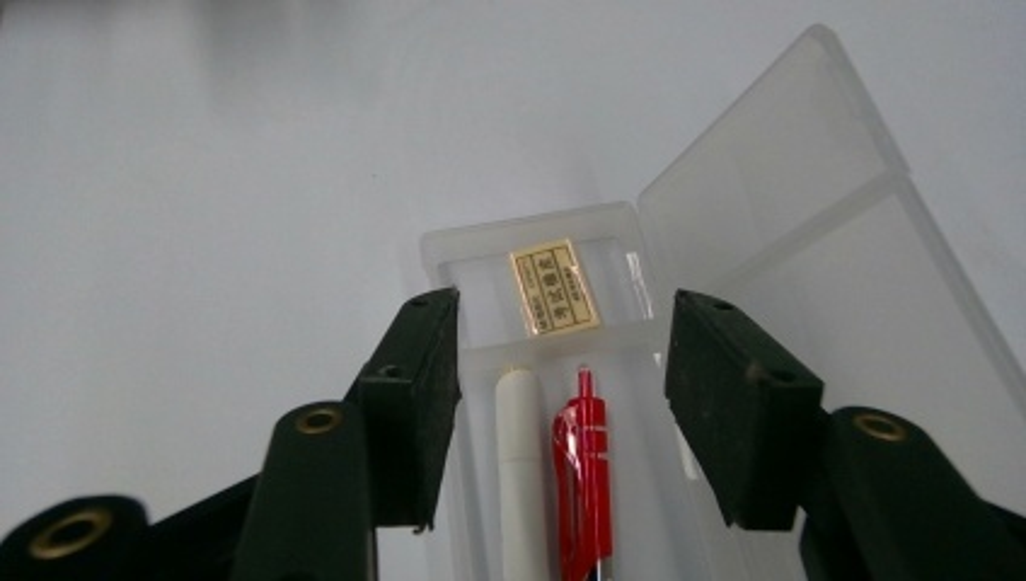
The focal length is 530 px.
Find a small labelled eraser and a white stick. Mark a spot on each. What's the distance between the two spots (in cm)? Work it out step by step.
Small labelled eraser: at (552, 286), depth: about 16.7 cm
White stick: at (521, 473), depth: about 15.3 cm
Gap in the image plane: about 5.5 cm
Depth gap = 16.7 - 15.3 = 1.4 cm
Distance = sqrt(gap in the image plane^2 + depth gap^2) = sqrt(5.5^2 + 1.4^2) = 5.7 cm
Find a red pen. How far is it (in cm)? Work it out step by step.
Location: (584, 482)
Opposite edges: (556, 475), (609, 473)
Apparent span = sqrt((609 - 556)^2 + (475 - 473)^2) = 53 px
Real span: about 1.5 cm
Distance = focal length * real span / apparent span = 530 * 1.5 / 53 = 15.0 cm
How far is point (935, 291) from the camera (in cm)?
12.3
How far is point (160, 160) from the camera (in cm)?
21.1
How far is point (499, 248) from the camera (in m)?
0.190
